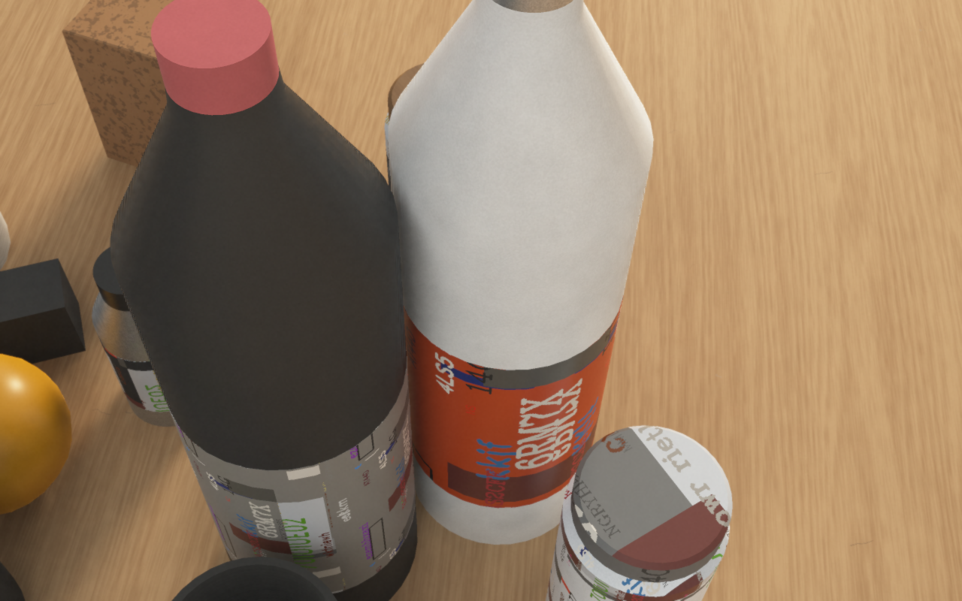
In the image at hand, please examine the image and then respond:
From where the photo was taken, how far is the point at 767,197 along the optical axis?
669 millimetres

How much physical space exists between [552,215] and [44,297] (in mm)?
328

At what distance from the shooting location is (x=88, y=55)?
23.83 inches

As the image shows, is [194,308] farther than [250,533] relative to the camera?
No

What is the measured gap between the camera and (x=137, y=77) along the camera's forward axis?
1.981ft

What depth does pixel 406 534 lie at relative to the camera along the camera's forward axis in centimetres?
49.3

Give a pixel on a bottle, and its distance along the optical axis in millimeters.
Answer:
[272,307], 319 millimeters

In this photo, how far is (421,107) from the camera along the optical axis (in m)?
0.353

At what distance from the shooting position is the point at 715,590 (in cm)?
52.6

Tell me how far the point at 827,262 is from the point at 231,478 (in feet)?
1.260

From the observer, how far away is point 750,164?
684mm

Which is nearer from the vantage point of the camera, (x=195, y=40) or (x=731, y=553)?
(x=195, y=40)

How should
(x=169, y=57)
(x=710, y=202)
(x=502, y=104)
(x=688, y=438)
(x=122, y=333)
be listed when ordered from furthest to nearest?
(x=710, y=202) → (x=122, y=333) → (x=688, y=438) → (x=502, y=104) → (x=169, y=57)

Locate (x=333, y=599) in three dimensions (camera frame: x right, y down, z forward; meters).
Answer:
(-0.053, 0.107, 0.402)

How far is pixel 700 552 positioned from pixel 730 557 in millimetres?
147

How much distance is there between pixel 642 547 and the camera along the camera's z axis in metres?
0.398

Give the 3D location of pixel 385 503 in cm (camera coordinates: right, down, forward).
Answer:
(-3.8, 8.0, 44.5)

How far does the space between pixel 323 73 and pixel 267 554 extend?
37.1cm
